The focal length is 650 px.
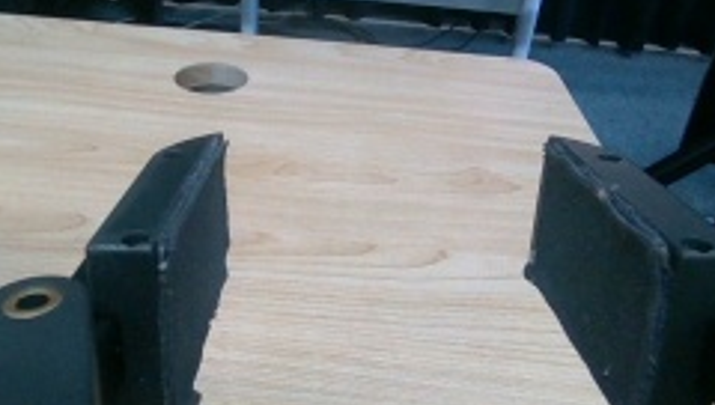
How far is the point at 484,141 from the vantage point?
39.3 centimetres

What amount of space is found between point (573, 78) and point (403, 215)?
180.6 cm

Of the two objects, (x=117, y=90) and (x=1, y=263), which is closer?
(x=1, y=263)

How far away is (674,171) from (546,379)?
1.209m

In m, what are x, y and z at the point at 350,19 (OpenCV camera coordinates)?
(-0.027, -0.629, 2.183)

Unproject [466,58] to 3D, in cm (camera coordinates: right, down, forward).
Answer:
(8.3, -11.2, 50.0)

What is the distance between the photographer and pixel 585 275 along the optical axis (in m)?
0.091

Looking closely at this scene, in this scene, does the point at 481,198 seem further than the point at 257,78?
No

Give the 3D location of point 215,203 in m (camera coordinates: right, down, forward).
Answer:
(-0.022, 0.000, 0.098)

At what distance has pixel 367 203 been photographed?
32.9 cm

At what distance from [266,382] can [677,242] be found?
185mm

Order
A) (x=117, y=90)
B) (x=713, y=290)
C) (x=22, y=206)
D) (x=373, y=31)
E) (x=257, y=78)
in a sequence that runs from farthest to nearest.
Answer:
(x=373, y=31), (x=257, y=78), (x=117, y=90), (x=22, y=206), (x=713, y=290)

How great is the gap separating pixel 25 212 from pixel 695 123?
4.376 feet

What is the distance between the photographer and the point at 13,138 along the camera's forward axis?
1.138 ft

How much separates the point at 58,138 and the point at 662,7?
2208 millimetres

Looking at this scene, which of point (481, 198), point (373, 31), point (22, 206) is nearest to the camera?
point (22, 206)

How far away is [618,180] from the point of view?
8.8 cm

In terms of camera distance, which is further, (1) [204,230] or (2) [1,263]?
(2) [1,263]

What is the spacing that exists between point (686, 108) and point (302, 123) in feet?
5.818

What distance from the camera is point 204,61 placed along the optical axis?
455 mm

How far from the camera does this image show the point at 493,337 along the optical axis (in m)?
0.262

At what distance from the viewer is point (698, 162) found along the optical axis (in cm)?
129.5

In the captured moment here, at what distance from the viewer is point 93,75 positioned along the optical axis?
1.371 ft
